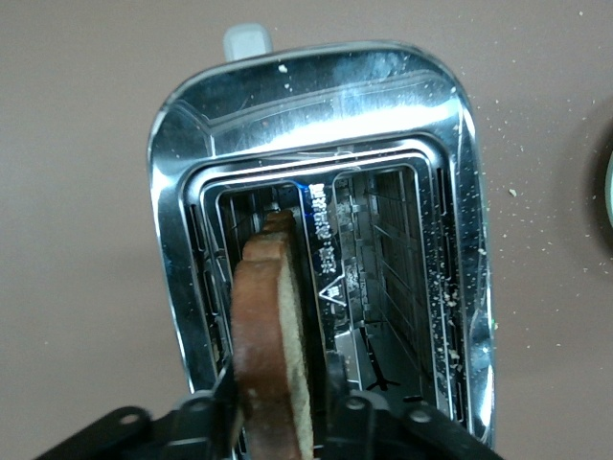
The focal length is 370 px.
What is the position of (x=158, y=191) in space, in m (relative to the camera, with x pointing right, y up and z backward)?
(-0.066, 0.019, -0.162)

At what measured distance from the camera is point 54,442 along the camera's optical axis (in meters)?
0.384

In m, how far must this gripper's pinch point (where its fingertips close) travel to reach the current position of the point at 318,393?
0.028

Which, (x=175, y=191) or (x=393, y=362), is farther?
(x=393, y=362)

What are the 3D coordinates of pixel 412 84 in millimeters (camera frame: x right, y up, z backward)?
(44, 63, -157)

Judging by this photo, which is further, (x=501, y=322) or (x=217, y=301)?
(x=501, y=322)

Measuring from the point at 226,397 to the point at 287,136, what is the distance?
0.340ft

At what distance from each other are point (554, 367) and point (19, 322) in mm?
542

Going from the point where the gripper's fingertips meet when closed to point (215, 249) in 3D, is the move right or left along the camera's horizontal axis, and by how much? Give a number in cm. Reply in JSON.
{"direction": "left", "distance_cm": 3.3}

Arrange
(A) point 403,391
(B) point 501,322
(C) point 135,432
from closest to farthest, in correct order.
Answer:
(C) point 135,432 < (A) point 403,391 < (B) point 501,322

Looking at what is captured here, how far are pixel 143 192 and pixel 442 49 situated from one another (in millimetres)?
301

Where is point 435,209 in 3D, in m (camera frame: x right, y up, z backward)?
(0.057, 0.011, -0.167)

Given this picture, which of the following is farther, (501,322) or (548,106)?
(501,322)

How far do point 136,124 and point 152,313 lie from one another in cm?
18.0

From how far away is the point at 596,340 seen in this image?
379mm

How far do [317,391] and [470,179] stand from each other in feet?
0.405

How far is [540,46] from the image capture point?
33.0cm

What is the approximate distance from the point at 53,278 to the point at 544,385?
50.8 cm

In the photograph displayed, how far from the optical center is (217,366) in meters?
0.176

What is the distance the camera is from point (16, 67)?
323mm

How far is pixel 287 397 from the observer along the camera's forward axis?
11.9cm

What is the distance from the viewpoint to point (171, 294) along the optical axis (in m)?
0.170

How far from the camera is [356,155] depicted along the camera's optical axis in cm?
16.1

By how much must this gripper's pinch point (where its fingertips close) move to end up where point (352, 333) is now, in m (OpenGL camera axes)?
(0.031, 0.015, -0.013)

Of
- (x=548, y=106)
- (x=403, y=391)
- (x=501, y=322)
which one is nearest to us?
(x=403, y=391)

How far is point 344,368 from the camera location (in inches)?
5.75

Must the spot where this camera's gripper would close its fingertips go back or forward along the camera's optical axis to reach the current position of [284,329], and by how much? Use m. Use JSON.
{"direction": "back", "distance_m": 0.043}
